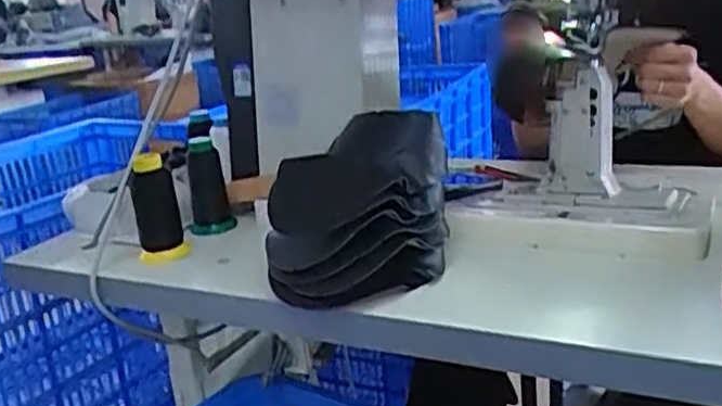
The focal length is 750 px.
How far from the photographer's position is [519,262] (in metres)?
0.83

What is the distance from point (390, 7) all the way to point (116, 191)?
1.512 feet

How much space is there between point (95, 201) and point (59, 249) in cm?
7.5

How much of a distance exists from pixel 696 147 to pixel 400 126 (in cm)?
66.9

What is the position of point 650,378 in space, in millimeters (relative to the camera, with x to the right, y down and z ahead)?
(228, 138, 593)

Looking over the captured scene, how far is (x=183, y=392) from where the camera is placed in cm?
105.8

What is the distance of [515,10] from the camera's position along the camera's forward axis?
908 millimetres

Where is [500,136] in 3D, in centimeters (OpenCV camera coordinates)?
(36.0, -17.2, 194.9)

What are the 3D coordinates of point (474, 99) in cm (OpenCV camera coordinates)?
(28.0, -25.6, 186.9)

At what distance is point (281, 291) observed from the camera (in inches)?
29.27

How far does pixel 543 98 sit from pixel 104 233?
0.59 meters

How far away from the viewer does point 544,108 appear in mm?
1035

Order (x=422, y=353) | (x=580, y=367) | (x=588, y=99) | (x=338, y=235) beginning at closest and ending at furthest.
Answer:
(x=580, y=367)
(x=422, y=353)
(x=338, y=235)
(x=588, y=99)

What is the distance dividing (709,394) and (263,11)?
2.485ft

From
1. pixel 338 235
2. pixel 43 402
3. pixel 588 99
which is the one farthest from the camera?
pixel 43 402

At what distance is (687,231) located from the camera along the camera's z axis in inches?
29.18

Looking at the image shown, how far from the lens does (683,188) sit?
927 millimetres

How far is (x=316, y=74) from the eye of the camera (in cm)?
101.3

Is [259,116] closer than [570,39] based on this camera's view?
No

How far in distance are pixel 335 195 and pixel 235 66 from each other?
1.006 ft

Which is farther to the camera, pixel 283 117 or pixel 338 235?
pixel 283 117

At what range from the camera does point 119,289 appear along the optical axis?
87.3 centimetres

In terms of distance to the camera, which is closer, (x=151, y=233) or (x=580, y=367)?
(x=580, y=367)
